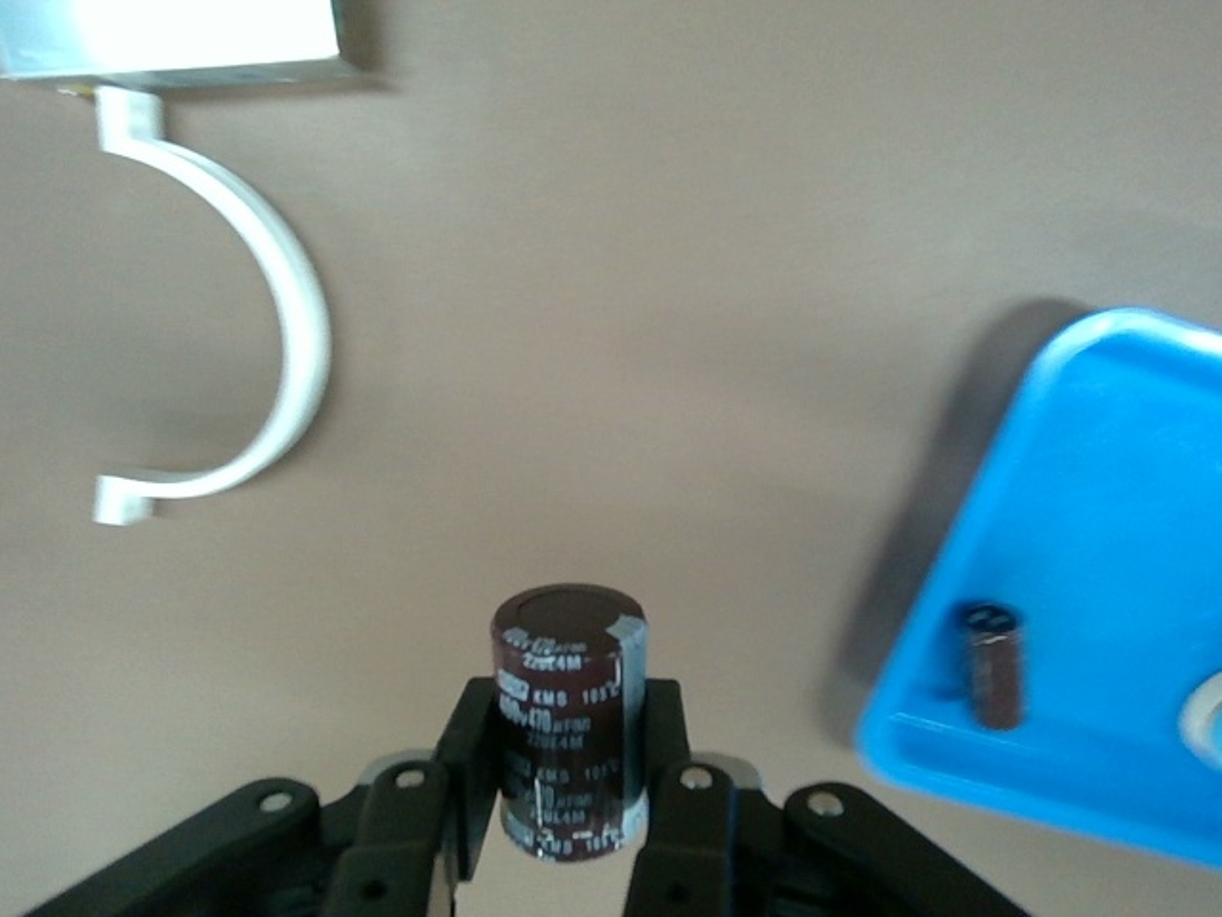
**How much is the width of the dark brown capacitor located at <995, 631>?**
~26 millimeters

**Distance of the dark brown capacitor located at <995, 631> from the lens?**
~367 millimeters

